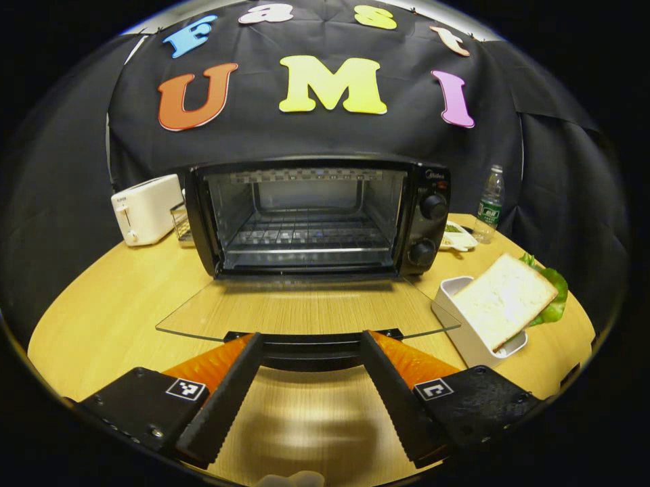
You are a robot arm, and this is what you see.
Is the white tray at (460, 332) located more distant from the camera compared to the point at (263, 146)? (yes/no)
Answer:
no
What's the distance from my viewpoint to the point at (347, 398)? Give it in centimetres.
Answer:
around 14.0 centimetres
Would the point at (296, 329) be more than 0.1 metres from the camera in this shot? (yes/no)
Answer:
yes
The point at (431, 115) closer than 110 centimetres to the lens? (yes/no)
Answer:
yes
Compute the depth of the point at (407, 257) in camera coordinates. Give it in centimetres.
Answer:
around 26.6 centimetres
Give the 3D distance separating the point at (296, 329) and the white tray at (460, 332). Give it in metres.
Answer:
around 0.178 metres
